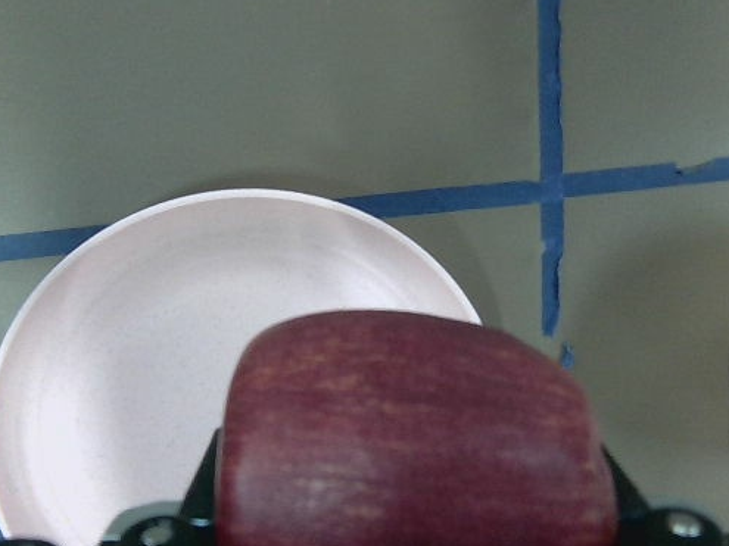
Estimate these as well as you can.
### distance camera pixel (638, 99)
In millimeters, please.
286

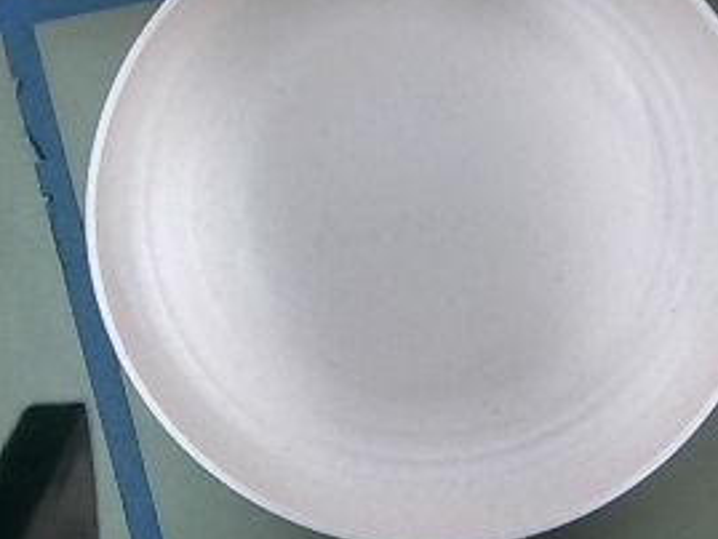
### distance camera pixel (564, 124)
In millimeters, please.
373

